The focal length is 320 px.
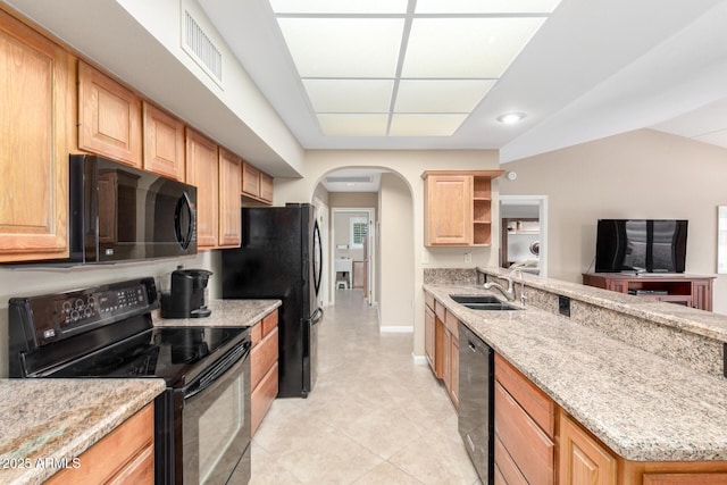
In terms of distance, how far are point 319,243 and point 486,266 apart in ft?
6.29

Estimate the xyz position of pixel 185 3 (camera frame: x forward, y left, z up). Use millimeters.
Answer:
(1268, 707, 949)

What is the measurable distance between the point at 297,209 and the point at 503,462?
2228 millimetres

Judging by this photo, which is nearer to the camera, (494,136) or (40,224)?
(40,224)

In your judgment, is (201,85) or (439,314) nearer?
(201,85)

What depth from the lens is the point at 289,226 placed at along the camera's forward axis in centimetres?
278

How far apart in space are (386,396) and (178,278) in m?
1.96

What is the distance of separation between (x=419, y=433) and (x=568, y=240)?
13.9 ft

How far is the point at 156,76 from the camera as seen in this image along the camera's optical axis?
1.38 m

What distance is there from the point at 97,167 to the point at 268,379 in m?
1.88

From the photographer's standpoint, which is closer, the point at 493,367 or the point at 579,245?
the point at 493,367

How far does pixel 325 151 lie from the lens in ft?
11.8

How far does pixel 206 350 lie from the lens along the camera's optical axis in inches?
58.7

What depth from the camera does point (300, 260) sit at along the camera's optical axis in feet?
9.14

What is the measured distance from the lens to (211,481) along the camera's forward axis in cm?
141

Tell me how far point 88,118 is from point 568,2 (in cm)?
199

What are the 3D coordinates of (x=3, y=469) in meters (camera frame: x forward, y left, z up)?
(0.70, 0.79, -0.50)

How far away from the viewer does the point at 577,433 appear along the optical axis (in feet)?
3.26

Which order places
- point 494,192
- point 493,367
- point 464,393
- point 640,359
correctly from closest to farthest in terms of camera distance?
point 640,359
point 493,367
point 464,393
point 494,192

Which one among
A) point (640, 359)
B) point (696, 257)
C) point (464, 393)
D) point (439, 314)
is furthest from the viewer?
point (696, 257)

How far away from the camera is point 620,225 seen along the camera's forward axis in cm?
485

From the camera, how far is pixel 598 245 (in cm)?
491

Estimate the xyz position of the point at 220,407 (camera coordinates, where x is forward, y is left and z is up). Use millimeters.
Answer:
(1531, 685, -791)
